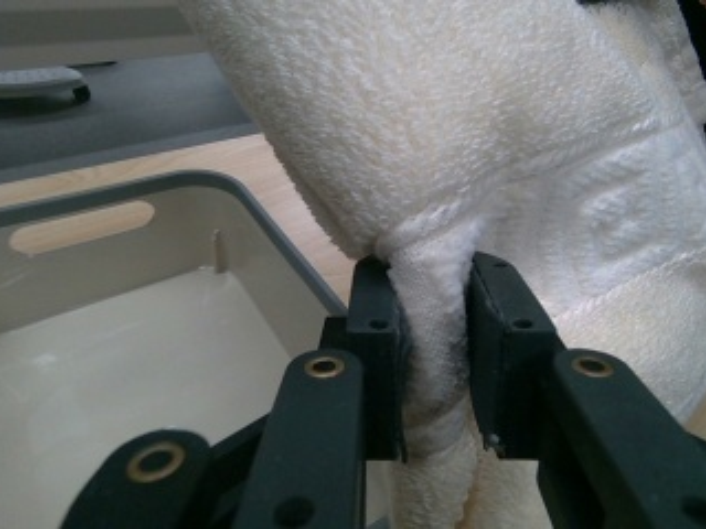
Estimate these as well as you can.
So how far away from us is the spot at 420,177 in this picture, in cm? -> around 9.1 centimetres
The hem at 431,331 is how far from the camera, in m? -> around 0.092 metres
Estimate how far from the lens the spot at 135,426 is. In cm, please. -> around 29.3 centimetres
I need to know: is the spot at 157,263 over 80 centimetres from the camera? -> no
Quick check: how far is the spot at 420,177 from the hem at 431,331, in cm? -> around 3.0 centimetres
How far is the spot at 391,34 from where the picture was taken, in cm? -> around 9.0 centimetres
